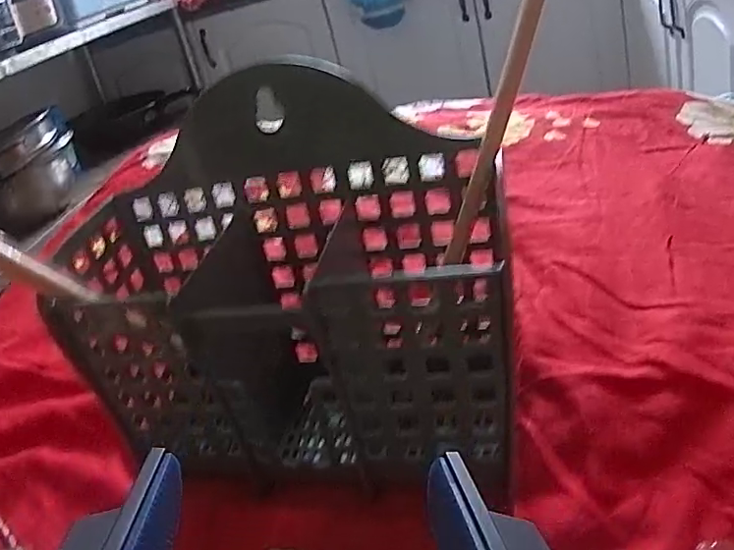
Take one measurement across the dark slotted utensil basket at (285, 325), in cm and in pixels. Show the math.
Physical size ≈ 17.6 cm
Opposite edges: (269, 483), (292, 60)
Size in the image = √((292 - 269)² + (483 - 60)²) = 424 px
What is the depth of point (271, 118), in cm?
23.2
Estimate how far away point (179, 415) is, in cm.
24.7
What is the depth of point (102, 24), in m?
1.305
